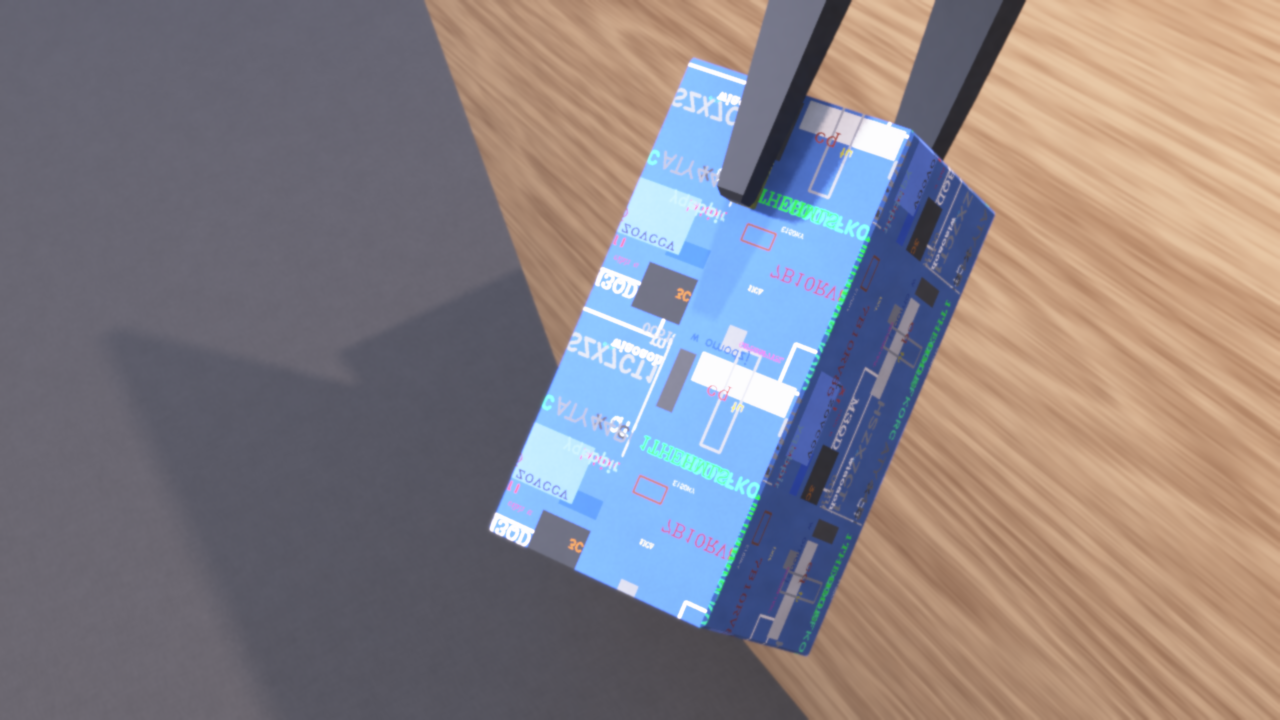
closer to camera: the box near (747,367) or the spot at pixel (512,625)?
Of the two, the box near (747,367) and the spot at pixel (512,625), the one nearest the camera is the box near (747,367).
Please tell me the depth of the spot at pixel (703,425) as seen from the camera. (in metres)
Along the camera's viewing axis, the spot at pixel (703,425) is 0.53 metres out.
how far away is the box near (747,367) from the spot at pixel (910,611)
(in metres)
The 3D distance between the spot at pixel (910,611) and the box near (747,367) comes to 1.06 metres.
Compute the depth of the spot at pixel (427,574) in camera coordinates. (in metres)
Measured from the camera, the spot at pixel (427,574) is 2.40 metres away.
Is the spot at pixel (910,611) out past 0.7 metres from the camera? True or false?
True
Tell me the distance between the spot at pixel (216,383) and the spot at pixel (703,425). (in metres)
The spot at pixel (216,383) and the spot at pixel (703,425) are 2.44 metres apart.
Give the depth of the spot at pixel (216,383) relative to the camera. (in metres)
The image puts the spot at pixel (216,383) at a depth of 2.90 metres.
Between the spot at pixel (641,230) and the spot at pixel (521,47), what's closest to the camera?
Out of the spot at pixel (641,230) and the spot at pixel (521,47), closest to the camera is the spot at pixel (641,230).
